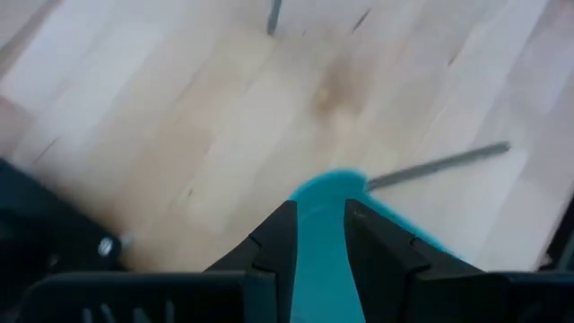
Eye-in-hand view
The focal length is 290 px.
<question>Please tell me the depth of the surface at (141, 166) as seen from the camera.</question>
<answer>roughly 23.8 cm</answer>
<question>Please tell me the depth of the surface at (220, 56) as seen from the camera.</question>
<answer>roughly 25.2 cm</answer>
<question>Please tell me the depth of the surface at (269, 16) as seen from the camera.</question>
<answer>roughly 25.8 cm</answer>
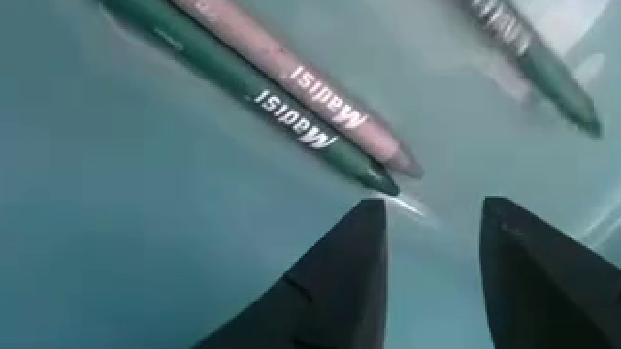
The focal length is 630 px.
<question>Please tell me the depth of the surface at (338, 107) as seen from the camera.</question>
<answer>roughly 15.0 cm</answer>
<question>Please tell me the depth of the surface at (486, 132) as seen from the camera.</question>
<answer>roughly 17.0 cm</answer>
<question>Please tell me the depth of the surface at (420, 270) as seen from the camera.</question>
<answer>roughly 17.9 cm</answer>
